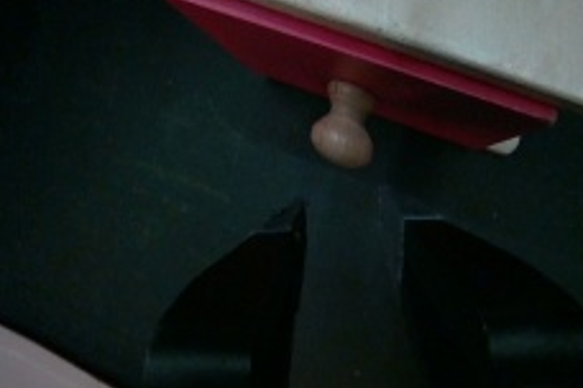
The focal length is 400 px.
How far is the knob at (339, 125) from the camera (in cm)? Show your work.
True span ~ 1.9 cm
Edges: (313, 125), (364, 125)
Span in pixels = 364 - 313 = 51 px
Depth = focal length * true span / span in pixels = 400 * 1.9 / 51 = 14.9 cm
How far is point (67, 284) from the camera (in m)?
0.23
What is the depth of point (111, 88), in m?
0.23
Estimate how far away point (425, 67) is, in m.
0.11
